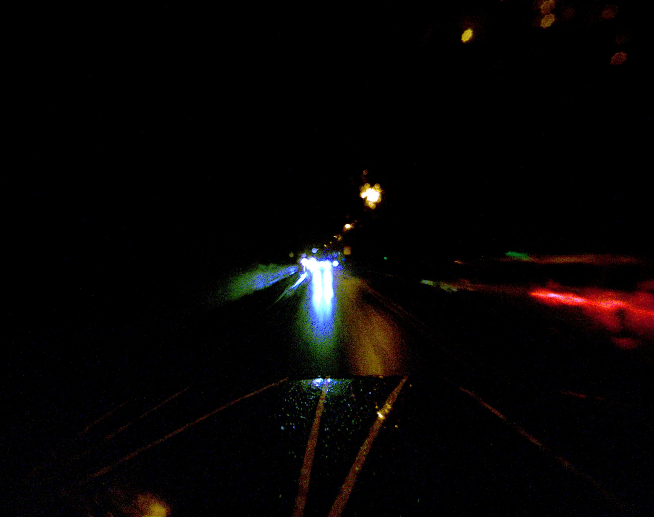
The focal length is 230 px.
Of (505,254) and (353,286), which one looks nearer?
(505,254)

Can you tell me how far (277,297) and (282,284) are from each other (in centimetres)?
450

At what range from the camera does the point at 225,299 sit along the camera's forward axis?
7.01 m

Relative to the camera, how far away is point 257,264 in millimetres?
10654

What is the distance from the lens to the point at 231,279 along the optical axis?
760cm

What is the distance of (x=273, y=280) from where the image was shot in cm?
1341

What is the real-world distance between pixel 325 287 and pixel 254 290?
4.64 meters

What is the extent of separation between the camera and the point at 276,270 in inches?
574

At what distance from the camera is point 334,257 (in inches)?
2303

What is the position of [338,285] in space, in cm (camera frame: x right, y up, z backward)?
(63, -150, -1401)

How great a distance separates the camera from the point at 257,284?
10.1 metres

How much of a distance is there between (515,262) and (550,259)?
128 cm

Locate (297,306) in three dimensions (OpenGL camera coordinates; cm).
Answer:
(-107, -161, -811)

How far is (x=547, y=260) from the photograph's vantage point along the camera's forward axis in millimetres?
7542

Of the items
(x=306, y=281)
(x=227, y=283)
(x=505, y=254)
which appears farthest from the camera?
(x=306, y=281)

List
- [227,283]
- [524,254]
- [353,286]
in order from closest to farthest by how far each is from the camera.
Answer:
1. [227,283]
2. [524,254]
3. [353,286]

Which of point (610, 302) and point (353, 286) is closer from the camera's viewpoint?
point (610, 302)

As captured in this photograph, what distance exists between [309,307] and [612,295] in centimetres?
673

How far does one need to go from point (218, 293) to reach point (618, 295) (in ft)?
24.2

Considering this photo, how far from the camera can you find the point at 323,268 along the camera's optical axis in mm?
32784

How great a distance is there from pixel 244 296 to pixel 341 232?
68.3ft

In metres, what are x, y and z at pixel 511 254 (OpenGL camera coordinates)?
(7.19, 0.24, -9.01)
